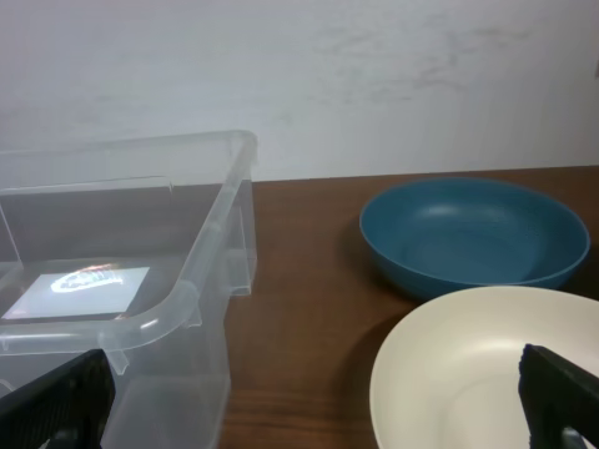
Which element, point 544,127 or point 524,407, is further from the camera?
point 544,127

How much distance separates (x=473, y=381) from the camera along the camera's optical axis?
28.2 centimetres

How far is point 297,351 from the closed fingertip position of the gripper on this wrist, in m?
0.240

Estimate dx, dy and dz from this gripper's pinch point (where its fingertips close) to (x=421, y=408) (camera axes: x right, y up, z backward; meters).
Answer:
(0.077, -0.084, -0.164)

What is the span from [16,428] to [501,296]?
296 mm

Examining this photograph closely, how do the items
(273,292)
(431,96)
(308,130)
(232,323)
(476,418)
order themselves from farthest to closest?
1. (308,130)
2. (431,96)
3. (273,292)
4. (232,323)
5. (476,418)

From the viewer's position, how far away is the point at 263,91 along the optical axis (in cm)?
57.9

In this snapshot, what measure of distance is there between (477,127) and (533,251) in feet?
0.797

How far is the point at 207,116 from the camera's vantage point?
0.604 m

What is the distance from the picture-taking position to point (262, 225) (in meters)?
0.514

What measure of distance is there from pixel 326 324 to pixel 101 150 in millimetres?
281

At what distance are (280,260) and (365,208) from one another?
0.107 meters

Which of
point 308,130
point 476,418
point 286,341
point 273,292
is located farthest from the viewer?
point 308,130

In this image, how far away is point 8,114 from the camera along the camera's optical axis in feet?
2.063

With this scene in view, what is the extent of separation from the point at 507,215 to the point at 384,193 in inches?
5.37

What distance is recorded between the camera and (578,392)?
7.2 centimetres

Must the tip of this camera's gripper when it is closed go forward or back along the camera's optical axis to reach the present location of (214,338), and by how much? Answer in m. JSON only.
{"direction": "forward", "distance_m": 0.165}

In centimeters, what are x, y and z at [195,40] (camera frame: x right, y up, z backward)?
(-14.3, 25.2, -55.3)

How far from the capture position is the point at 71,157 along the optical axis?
414 millimetres

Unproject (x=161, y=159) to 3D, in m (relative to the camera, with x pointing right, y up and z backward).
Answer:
(-0.139, 0.066, -0.410)

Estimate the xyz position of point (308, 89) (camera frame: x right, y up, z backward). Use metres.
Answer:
(0.013, 0.192, -0.571)

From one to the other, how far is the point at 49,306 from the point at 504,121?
1.987 ft

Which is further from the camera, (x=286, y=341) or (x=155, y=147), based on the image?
(x=155, y=147)

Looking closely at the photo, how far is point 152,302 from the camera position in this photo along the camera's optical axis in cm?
39.1

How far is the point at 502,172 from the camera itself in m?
0.586

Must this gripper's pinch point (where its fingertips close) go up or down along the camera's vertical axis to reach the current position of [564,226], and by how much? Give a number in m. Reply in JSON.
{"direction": "up", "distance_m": 0.033}

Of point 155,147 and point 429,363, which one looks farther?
point 155,147
